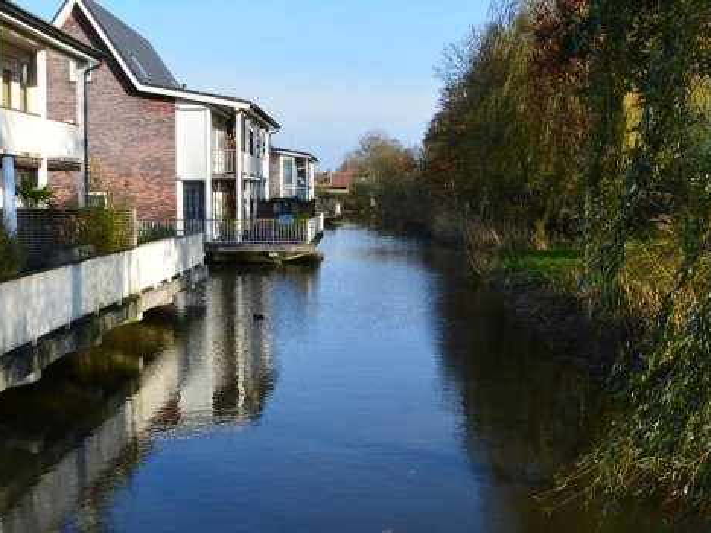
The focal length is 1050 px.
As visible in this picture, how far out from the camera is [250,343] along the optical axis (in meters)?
18.9

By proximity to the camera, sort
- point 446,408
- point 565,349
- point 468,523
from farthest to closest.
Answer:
point 565,349 → point 446,408 → point 468,523

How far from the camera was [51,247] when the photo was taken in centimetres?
1963

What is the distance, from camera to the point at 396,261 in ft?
129

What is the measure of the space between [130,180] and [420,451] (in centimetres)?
2662

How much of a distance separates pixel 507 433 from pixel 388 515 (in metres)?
3.46

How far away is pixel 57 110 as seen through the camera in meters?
35.4

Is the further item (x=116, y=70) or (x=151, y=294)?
(x=116, y=70)

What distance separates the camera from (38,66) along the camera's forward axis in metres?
21.8

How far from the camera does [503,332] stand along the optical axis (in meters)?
20.5

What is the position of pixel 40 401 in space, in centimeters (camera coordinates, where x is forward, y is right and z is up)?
(1323, -400, -171)

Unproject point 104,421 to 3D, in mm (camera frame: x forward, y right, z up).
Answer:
(12666, -3053, -1878)

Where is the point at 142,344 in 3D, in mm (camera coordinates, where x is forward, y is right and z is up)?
(18408, -3763, -1384)

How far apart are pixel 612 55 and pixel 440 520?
4632 millimetres

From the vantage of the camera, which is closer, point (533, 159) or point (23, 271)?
point (23, 271)

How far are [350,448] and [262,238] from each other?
24.4 m

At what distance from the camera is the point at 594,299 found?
17911 mm

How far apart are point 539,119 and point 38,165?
10.7m

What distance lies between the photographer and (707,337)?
15.8 ft

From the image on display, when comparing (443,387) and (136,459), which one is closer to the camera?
(136,459)

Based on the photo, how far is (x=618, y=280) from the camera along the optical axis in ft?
47.9

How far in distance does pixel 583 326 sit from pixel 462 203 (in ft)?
97.7

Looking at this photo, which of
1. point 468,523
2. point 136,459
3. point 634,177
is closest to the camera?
point 634,177
